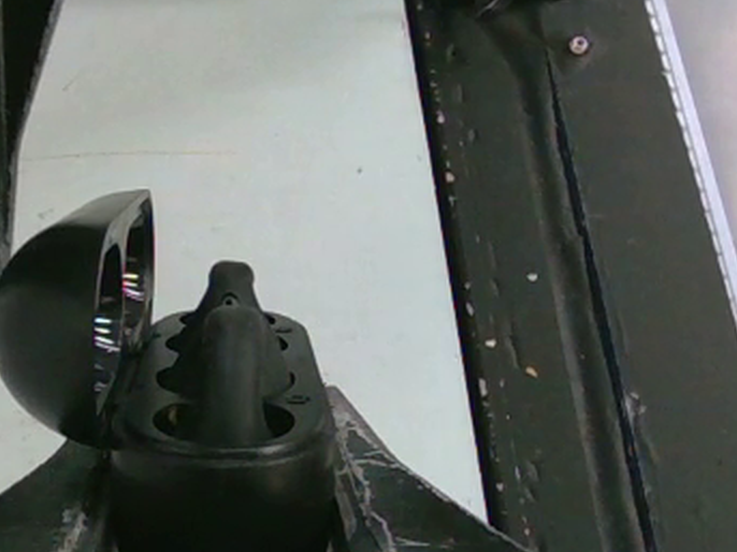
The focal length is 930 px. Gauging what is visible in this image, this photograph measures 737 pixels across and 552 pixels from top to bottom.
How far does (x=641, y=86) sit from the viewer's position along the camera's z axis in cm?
48.0

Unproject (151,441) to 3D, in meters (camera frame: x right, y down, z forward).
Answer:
(-0.022, 0.017, 0.092)

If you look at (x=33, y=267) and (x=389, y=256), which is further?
(x=389, y=256)

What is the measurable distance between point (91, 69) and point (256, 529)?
15.77 inches

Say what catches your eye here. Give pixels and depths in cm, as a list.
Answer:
- case (222, 529): 9.1 cm

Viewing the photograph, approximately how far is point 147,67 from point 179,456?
39.5 cm

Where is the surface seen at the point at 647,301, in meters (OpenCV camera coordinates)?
(0.123, 0.012, 0.435)

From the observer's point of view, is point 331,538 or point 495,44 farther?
point 495,44

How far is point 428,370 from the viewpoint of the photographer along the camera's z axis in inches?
16.25

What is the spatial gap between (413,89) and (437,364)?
0.143m

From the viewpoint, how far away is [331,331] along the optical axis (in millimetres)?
413

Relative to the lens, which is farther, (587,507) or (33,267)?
(587,507)

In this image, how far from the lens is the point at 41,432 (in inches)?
14.86

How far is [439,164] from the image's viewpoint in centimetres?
45.4

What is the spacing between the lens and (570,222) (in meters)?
0.447

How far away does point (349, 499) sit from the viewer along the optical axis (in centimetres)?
9.7

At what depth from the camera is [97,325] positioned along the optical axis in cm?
9.4

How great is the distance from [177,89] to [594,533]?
27.8 cm
